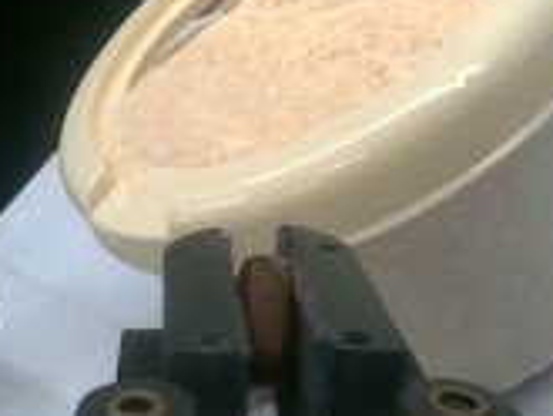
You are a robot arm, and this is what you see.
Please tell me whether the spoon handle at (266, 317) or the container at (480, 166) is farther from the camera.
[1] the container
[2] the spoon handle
1
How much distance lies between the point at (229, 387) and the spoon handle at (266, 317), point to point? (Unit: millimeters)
20 mm
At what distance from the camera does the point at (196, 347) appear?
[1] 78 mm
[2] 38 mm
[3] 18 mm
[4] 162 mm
1
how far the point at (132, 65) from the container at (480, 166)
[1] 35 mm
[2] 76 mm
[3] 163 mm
3
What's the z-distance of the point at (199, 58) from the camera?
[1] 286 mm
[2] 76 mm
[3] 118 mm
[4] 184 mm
1
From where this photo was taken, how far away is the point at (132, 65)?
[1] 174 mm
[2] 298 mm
2
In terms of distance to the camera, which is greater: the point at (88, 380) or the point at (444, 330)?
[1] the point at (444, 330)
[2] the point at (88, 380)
2
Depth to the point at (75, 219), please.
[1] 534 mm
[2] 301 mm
1
